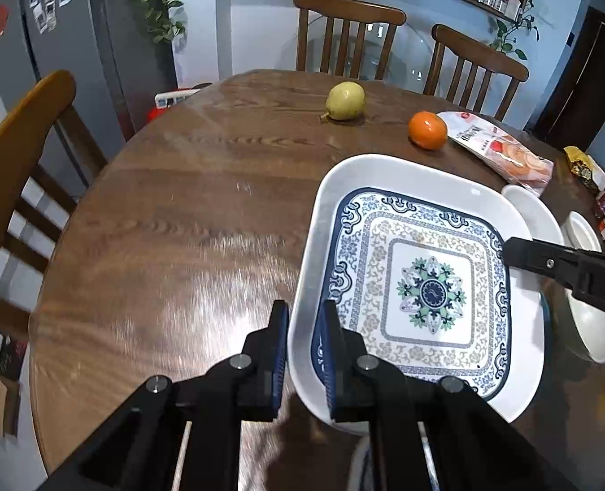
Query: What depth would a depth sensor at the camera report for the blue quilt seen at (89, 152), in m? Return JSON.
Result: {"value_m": null}
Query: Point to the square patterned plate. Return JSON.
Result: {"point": [435, 292]}
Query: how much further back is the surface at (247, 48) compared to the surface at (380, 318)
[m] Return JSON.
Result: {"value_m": 0.958}
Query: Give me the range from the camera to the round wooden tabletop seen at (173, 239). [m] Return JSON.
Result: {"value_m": 0.249}
